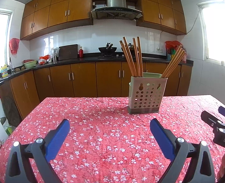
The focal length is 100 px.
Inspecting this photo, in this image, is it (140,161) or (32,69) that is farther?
(32,69)

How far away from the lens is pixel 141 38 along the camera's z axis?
175.0cm

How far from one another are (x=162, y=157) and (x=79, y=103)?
0.382 m

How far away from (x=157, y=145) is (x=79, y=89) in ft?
4.618

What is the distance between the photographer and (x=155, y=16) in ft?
4.141

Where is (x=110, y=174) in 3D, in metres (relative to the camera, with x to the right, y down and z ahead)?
(-0.002, 0.169, 0.144)

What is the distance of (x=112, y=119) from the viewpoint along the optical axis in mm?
323

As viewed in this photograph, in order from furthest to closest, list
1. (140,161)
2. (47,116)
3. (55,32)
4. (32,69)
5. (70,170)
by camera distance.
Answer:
(55,32) → (32,69) → (47,116) → (140,161) → (70,170)

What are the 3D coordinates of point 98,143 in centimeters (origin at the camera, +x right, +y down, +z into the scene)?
(-3.7, 13.6, 22.4)

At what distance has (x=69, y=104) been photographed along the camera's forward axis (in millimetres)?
409

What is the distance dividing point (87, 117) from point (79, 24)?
183.9 centimetres

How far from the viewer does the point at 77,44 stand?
5.466 ft

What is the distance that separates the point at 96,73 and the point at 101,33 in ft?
3.042

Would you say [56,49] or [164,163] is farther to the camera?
[56,49]

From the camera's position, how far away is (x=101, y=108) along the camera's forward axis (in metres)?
0.387

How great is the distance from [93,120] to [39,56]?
228.8cm

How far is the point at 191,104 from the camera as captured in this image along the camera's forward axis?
0.399 meters

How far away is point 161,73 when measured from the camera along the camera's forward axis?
1.480 meters

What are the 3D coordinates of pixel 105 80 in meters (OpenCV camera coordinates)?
(-0.106, -0.168, 1.446)

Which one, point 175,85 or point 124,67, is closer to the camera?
point 124,67

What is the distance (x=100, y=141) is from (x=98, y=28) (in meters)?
1.971

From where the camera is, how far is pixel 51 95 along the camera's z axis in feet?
4.748

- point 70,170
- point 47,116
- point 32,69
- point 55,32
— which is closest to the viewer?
point 70,170
